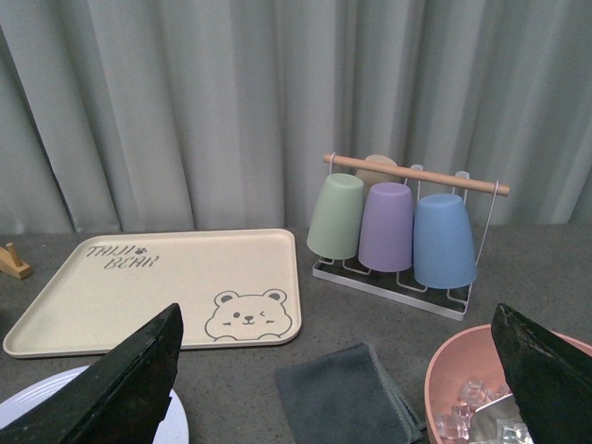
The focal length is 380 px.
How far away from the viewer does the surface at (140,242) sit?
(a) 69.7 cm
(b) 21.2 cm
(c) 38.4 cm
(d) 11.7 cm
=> (a)
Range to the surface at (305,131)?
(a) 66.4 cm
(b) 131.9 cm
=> (a)
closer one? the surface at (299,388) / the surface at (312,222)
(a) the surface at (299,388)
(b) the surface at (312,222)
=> (a)
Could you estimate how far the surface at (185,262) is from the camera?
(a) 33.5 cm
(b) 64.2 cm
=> (b)
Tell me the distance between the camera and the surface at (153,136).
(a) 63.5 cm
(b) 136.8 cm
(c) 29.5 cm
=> (a)
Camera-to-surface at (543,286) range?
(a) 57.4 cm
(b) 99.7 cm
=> (a)
